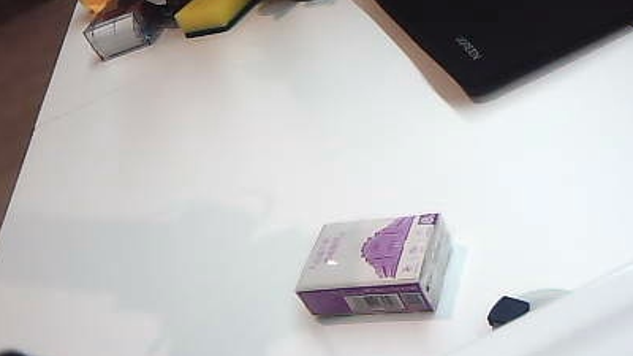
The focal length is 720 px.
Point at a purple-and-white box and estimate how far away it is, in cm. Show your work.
Pixel: (366, 266)
Edges: (305, 268), (447, 261)
Size in pixels = sqrt((447 - 305)**2 + (268 - 261)**2) = 142 px
True size ~ 8.0 cm
Depth = focal length * true size / size in pixels = 720 * 8.0 / 142 = 40.6 cm
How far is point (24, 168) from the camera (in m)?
0.747
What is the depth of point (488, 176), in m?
0.462
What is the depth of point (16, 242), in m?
0.622
